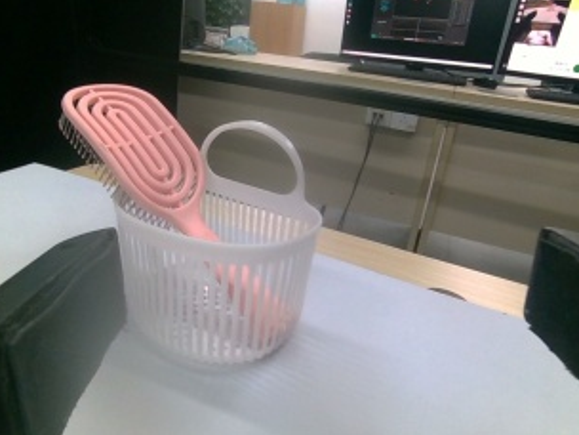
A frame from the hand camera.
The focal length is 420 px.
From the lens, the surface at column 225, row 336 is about 255 millimeters away.
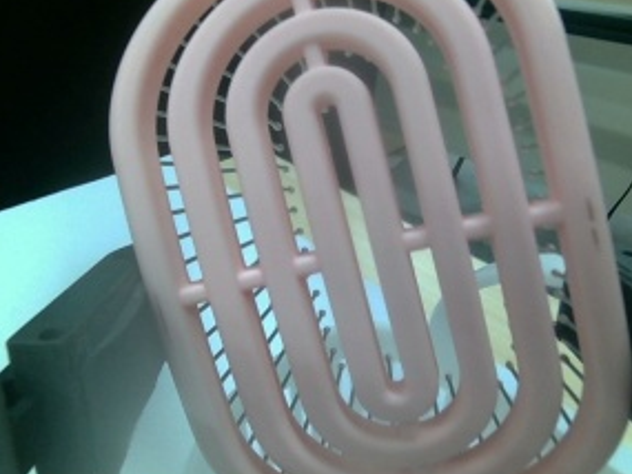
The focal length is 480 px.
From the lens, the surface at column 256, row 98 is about 71 millimeters away.
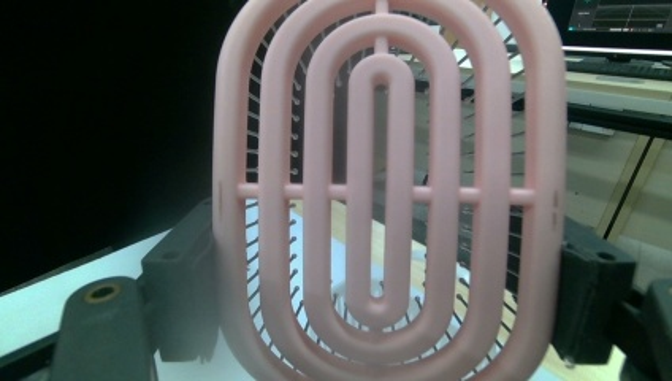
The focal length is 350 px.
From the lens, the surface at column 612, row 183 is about 1149 millimeters away.
